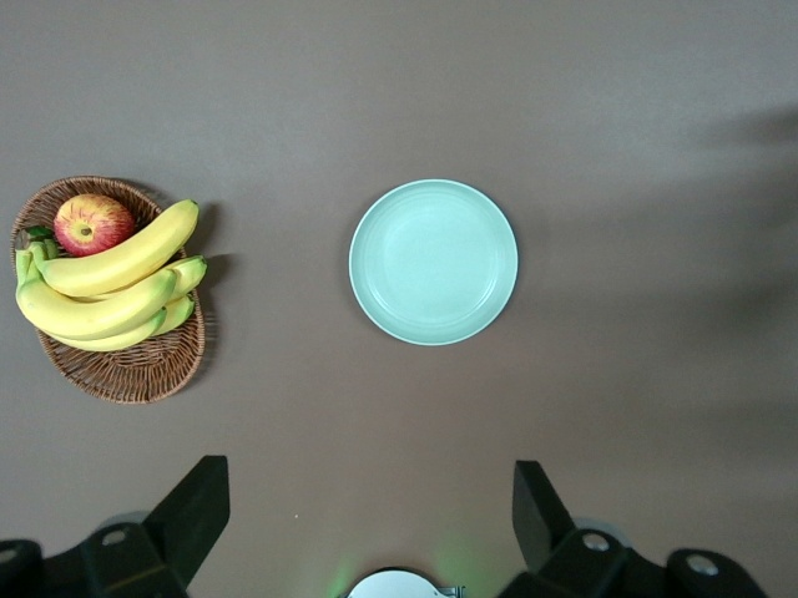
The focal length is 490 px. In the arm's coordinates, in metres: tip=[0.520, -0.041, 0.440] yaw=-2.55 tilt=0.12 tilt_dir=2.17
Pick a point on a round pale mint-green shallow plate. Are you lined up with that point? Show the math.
Round pale mint-green shallow plate: pixel (433, 252)
Where the gripper would land: (393, 279)
Error right in the picture ≈ 0.048 m
Error up in the picture ≈ 0.033 m
Picture right, in the arm's axes = (cos(yaw), sin(yaw)) = (cos(-2.55), sin(-2.55)) = (-0.830, -0.558)
Picture up, in the arm's axes = (-sin(yaw), cos(yaw)) = (0.558, -0.830)
Move = error right · picture right + error up · picture up = 0.048 · (-0.830, -0.558) + 0.033 · (0.558, -0.830) = (-0.021, -0.054) m
Target = tip + move = (0.520, -0.041) + (-0.021, -0.054) = (0.499, -0.095) m
Distance to move = √((-0.021)² + (-0.054)²) = 0.058 m
Lined up (within 0.02 m)? 0.058 ≥ 0.02, so no
